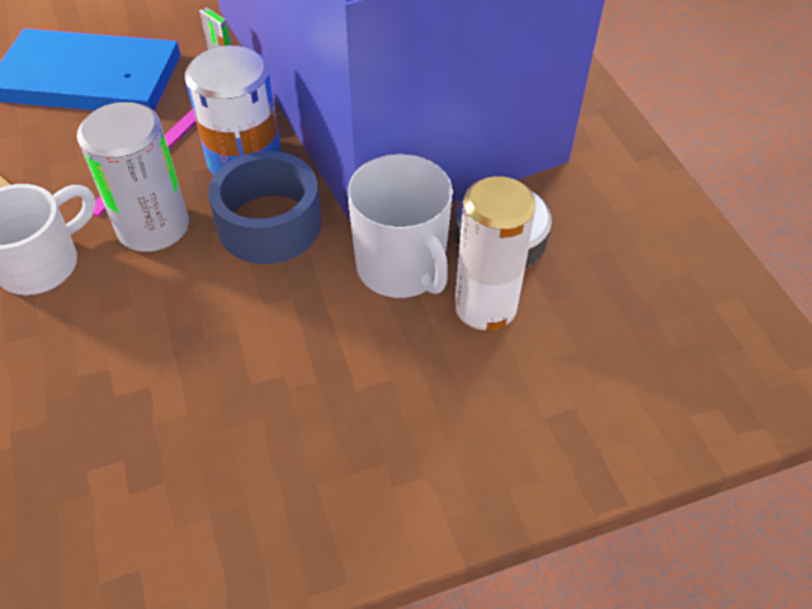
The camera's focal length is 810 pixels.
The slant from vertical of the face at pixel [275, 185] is 0°.
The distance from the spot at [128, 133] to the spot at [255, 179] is 137 mm.
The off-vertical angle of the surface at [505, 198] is 90°.
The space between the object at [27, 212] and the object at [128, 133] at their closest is 13 mm.
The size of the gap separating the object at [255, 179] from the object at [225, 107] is 9 mm.
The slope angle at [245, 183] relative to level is 90°.
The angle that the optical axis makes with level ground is 53°.
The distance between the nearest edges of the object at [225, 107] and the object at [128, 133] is 48 mm.
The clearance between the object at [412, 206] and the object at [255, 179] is 41 mm.
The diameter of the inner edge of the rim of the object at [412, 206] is 82 mm.
